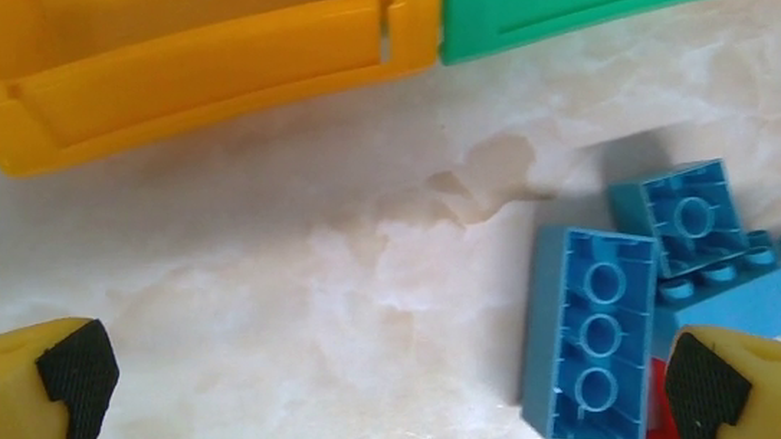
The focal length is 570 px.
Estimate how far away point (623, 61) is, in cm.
21.0
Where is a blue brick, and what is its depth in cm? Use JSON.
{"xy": [591, 284], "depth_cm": 18.2}
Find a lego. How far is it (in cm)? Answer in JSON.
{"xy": [761, 294], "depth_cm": 17.4}
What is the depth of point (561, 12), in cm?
16.8
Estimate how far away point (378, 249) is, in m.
0.187
